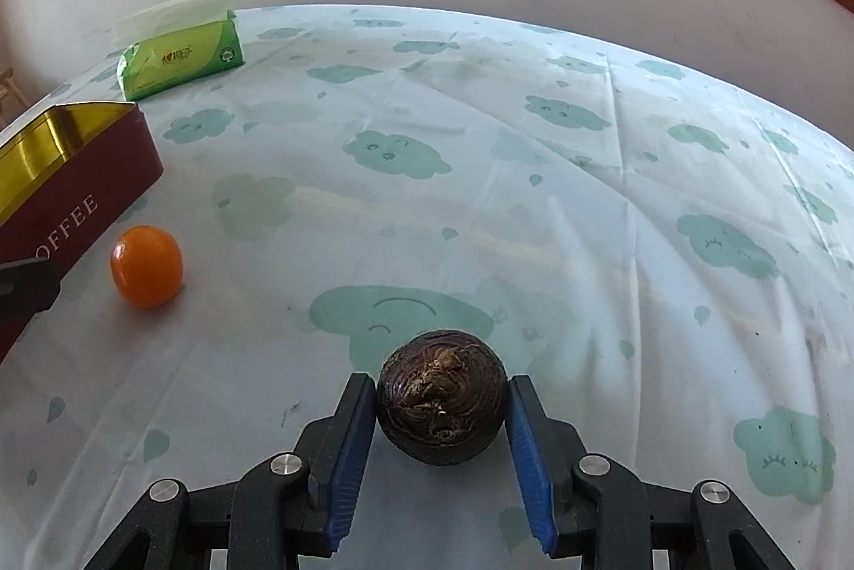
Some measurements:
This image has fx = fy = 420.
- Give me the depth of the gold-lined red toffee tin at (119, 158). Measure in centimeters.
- 18.6 cm
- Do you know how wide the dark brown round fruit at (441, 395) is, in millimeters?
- 37 mm
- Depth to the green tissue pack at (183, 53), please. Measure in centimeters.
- 30.9 cm
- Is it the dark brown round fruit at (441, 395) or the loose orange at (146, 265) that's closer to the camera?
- The dark brown round fruit
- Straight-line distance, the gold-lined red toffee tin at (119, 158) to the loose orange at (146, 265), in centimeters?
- 10.5 cm
